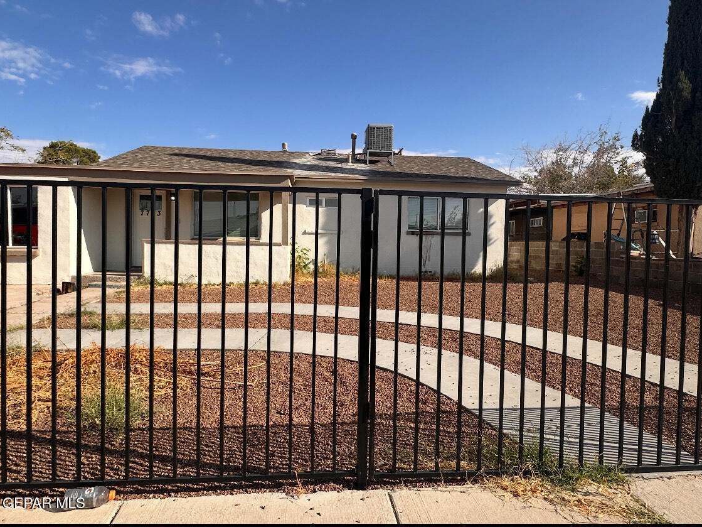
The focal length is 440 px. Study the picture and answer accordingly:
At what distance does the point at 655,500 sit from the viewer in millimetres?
2412

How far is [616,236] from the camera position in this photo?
13214 mm

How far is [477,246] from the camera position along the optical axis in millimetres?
14205

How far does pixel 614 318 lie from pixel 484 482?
19.2 feet

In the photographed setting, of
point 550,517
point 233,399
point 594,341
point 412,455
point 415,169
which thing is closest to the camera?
point 550,517

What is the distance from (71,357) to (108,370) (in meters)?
0.68

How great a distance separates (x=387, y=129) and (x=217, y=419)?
14.3m

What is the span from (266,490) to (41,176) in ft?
35.7

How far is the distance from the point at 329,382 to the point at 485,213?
2331mm

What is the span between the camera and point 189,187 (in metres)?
2.56

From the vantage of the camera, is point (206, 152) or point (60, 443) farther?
point (206, 152)

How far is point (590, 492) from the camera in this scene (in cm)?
248

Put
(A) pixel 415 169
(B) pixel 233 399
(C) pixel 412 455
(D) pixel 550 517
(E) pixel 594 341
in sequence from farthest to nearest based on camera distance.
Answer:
(A) pixel 415 169
(E) pixel 594 341
(B) pixel 233 399
(C) pixel 412 455
(D) pixel 550 517

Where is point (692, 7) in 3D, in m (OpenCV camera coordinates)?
(8.21, -6.16, 10.50)

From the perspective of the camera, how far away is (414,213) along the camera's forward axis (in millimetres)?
13996

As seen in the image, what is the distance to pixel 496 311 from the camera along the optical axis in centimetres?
787

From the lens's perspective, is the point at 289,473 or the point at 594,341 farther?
the point at 594,341

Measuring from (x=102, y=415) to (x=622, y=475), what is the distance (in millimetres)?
3018

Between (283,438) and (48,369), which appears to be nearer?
(283,438)

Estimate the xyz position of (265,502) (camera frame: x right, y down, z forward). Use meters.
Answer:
(-0.46, 1.27, 2.33)

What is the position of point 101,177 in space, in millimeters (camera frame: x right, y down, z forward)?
(-6161, -2125, 10797)

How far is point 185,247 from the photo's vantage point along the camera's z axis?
10920mm

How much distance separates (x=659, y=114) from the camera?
11.2m
